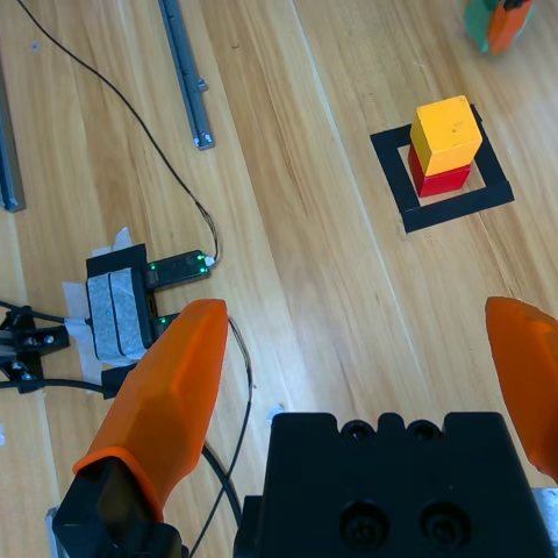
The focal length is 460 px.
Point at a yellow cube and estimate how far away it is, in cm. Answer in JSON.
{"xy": [446, 136], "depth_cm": 33.6}
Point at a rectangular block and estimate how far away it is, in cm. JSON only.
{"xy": [444, 183], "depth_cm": 39.1}
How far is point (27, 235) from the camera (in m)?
0.421
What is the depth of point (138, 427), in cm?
9.2
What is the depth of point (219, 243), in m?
0.411
